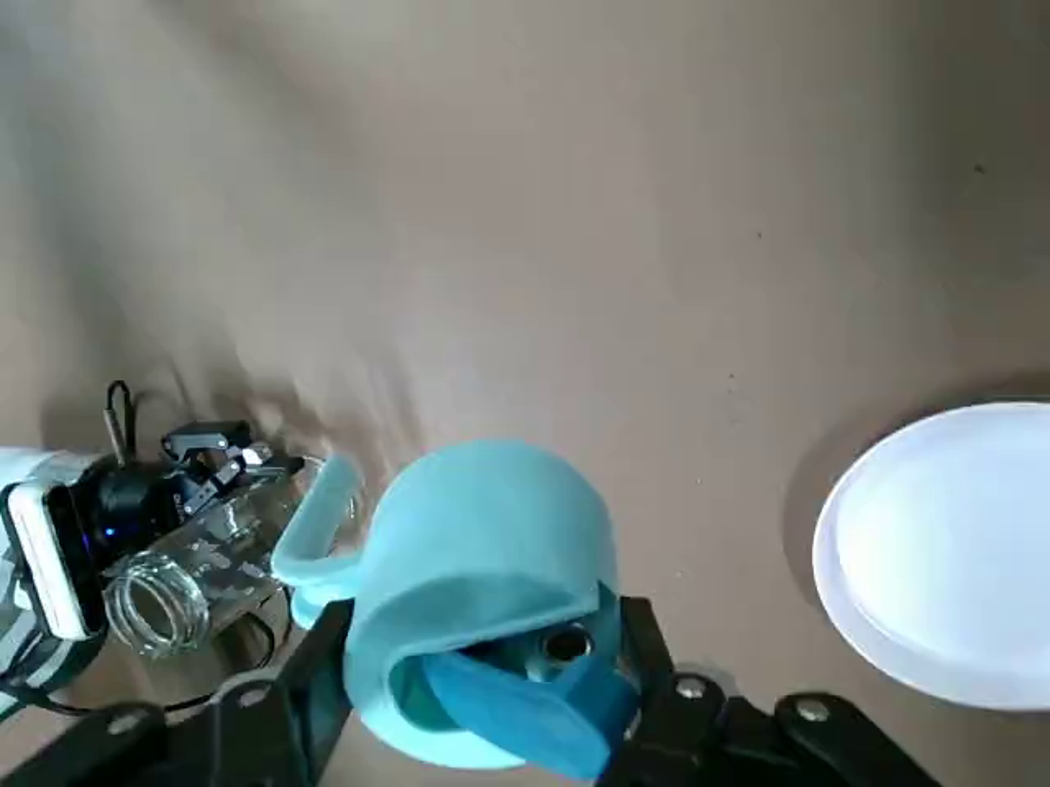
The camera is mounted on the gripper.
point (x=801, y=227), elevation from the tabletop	0 millimetres
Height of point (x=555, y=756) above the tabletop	292 millimetres
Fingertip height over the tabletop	256 millimetres
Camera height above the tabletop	377 millimetres
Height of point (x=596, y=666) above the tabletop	283 millimetres
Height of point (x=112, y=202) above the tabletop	0 millimetres
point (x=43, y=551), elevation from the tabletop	141 millimetres
